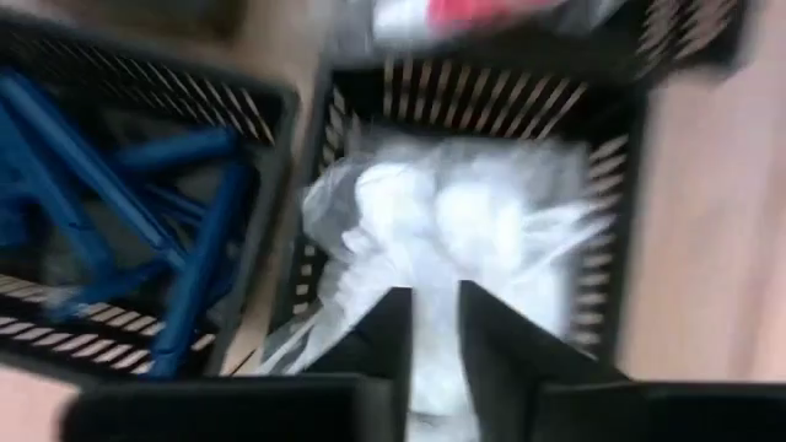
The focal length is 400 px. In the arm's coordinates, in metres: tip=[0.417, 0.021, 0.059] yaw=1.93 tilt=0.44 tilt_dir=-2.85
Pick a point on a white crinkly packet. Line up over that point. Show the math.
White crinkly packet: at (429, 312)
Going straight down, the gripper lands at: (432, 293)
Gap right in the picture ≈ -0.001 m
Gap up in the picture ≈ -0.005 m
Picture right, in the arm's axes = (cos(yaw), sin(yaw)) = (cos(1.93), sin(1.93)) = (-0.352, 0.936)
Picture up, in the arm's axes = (-sin(yaw), cos(yaw)) = (-0.936, -0.352)
Move = gap right × picture right + gap up × picture up = -0.001 × (-0.352, 0.936) + (-0.005) × (-0.936, -0.352) = (0.005, 0.001) m
Goal = tip + move = (0.417, 0.021) + (0.005, 0.001) = (0.422, 0.022) m
Distance to move = √(0.005² + 0.001²) = 0.005 m
Lined up already (within 0.02 m)? 0.005 < 0.02, so yes
